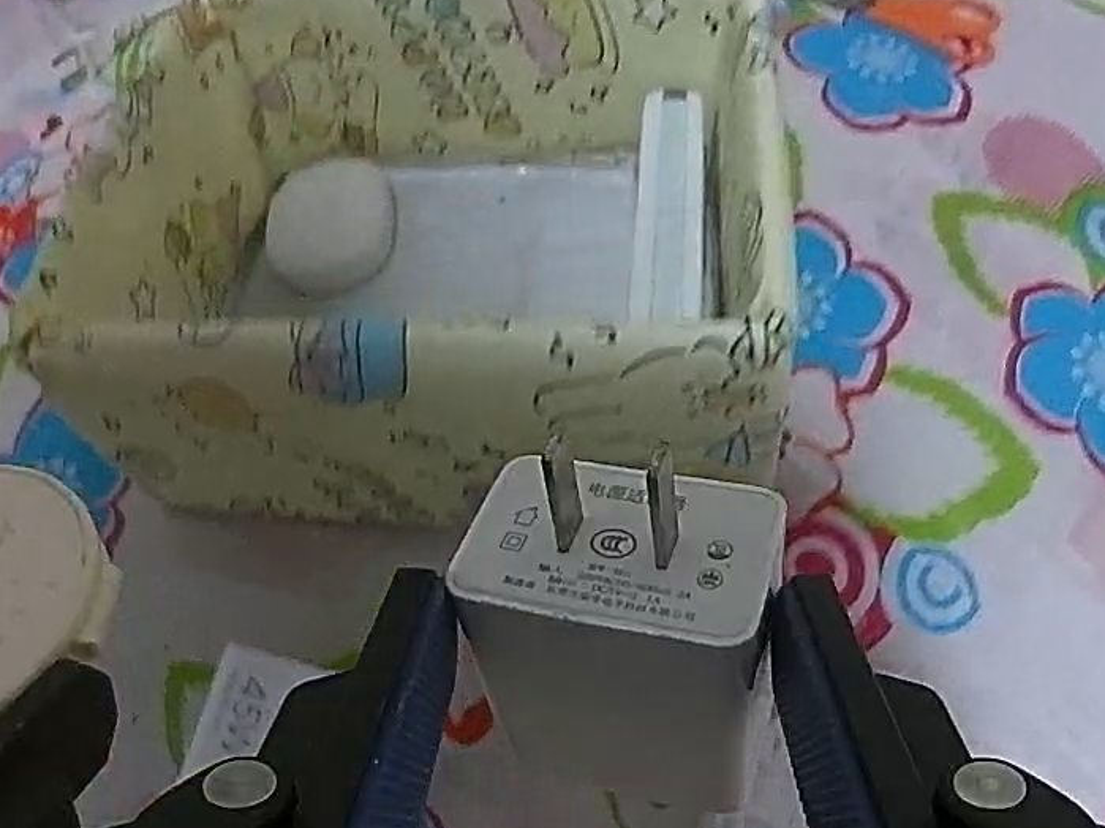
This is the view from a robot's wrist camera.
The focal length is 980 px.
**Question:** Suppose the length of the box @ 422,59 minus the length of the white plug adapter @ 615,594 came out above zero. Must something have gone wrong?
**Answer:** No.

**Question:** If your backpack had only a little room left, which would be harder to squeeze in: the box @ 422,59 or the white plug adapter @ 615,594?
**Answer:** The box.

